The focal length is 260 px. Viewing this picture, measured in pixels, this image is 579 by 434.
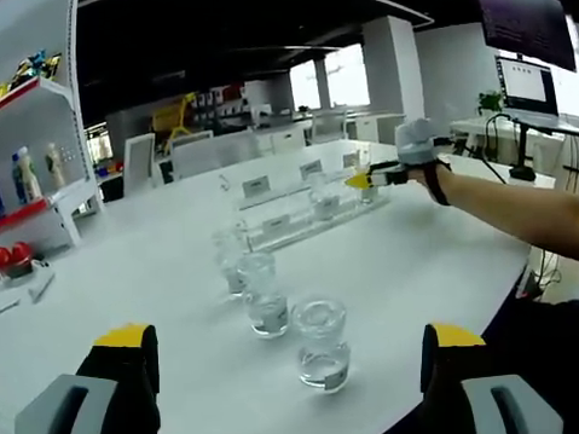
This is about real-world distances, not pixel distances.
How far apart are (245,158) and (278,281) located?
3.479 feet

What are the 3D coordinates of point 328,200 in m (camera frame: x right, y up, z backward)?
(0.073, 0.032, -0.481)

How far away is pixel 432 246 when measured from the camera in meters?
0.363

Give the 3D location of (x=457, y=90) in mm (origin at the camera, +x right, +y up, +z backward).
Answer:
(3329, 2451, -3784)

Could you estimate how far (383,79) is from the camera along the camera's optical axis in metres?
3.917

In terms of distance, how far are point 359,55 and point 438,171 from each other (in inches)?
209.06

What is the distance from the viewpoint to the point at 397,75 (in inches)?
143.47

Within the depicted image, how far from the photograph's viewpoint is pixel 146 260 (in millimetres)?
461

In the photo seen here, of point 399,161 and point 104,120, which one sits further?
point 104,120

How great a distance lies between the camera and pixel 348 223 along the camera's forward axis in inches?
19.17

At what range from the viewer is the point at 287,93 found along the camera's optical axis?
5500 mm

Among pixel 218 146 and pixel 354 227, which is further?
pixel 218 146

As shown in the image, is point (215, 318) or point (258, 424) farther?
point (215, 318)

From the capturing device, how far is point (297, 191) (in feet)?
1.587

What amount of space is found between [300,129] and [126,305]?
2.678m

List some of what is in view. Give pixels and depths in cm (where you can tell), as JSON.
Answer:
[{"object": "rack", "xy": [300, 218], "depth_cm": 46.4}, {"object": "monitor", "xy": [530, 73]}]

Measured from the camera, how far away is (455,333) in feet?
0.281

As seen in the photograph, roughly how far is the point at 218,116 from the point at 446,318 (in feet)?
18.511
